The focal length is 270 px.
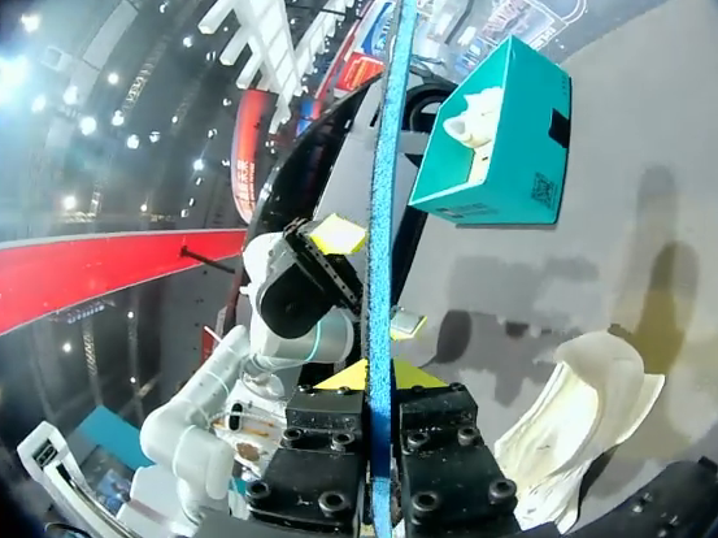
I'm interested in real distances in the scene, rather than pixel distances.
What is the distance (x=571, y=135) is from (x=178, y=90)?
19.546 feet

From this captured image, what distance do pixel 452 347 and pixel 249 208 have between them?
5990mm

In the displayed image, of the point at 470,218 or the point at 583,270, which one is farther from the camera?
the point at 470,218

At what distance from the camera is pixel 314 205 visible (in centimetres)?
262.5

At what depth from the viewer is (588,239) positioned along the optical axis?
25.4cm

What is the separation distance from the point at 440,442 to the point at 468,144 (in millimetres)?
641

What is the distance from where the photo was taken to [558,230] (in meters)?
0.314

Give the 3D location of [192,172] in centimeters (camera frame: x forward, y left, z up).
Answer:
(501.0, 371.1, 207.4)

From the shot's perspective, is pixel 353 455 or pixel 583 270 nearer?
pixel 353 455

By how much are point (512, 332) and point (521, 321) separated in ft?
0.078

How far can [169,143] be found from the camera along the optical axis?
4.082 metres

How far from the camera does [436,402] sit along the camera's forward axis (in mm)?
77

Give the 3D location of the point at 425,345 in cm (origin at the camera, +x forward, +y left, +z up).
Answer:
(65.4, -16.2, -19.0)

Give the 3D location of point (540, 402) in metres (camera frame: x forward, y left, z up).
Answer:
(0.182, -0.156, -0.120)

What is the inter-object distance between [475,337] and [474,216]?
0.232 metres

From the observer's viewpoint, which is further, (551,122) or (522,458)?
(551,122)

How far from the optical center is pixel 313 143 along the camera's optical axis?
242.4 centimetres

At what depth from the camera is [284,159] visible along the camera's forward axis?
7.812 ft

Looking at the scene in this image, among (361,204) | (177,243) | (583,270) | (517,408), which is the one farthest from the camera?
(177,243)

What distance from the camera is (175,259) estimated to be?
5.391 metres

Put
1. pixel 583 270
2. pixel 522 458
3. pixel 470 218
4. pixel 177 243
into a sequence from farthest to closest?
pixel 177 243 > pixel 470 218 > pixel 583 270 > pixel 522 458

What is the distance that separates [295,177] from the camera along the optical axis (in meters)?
2.496

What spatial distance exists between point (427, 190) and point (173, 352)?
7217mm
